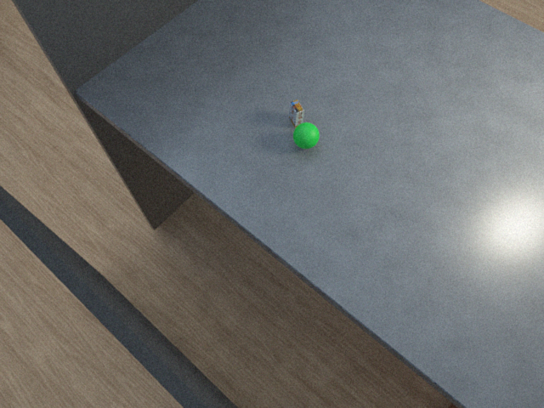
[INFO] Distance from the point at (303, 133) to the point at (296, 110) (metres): 0.061 m
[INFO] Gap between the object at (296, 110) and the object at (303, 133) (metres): 0.017 m
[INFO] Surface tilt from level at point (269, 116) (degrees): 0 deg
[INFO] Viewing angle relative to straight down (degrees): 27 deg
